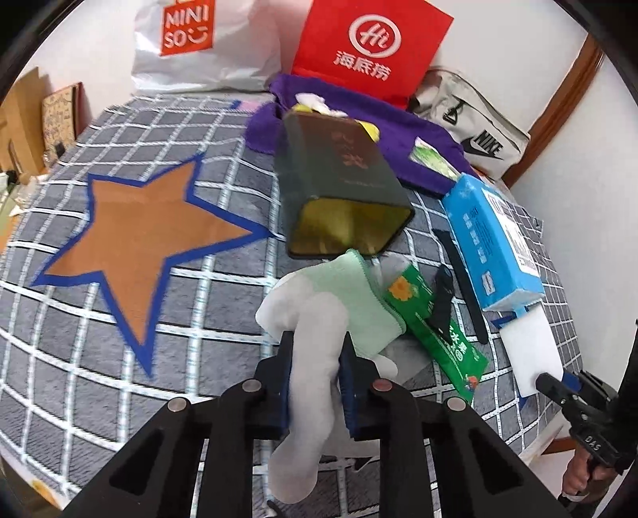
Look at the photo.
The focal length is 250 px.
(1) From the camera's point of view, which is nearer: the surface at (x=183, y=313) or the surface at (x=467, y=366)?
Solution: surface at (x=183, y=313)
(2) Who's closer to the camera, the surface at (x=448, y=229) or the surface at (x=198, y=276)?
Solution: surface at (x=198, y=276)
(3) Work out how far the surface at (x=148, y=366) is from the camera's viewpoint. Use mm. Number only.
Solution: 112
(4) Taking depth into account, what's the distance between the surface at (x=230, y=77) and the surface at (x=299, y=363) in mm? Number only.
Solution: 389
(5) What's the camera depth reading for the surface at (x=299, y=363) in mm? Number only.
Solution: 88
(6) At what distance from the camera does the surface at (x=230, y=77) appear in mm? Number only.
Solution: 257
